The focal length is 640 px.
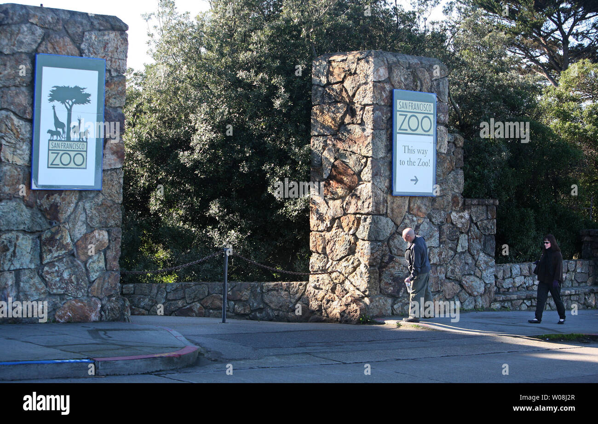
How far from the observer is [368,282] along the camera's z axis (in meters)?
12.3

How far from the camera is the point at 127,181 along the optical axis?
18.3 meters

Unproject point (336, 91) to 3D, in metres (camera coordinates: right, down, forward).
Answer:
(0.77, -2.46, 13.03)

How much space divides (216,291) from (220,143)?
3883mm

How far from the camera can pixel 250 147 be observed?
619 inches

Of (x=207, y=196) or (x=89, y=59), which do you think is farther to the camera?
(x=207, y=196)

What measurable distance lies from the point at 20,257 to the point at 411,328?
6.63m

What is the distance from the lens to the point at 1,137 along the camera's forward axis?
9781 mm

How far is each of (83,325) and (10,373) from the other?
324 cm

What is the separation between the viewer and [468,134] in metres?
17.7

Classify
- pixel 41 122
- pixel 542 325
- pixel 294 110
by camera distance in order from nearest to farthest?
1. pixel 41 122
2. pixel 542 325
3. pixel 294 110

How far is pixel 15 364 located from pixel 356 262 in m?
7.20

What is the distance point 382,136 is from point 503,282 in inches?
211

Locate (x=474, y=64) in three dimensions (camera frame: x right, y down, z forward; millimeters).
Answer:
(5063, -4254, 18438)

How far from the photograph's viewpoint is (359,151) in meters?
12.6

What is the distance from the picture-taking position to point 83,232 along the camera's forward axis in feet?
34.0

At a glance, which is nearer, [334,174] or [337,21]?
[334,174]

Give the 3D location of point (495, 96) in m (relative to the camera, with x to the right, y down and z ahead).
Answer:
(5.49, -3.21, 17.83)

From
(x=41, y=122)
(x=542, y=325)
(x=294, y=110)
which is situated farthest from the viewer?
(x=294, y=110)

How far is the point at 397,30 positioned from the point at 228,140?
5.52 m

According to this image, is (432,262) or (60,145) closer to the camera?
(60,145)

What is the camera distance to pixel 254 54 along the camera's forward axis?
15914mm

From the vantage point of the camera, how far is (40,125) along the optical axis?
10.0m
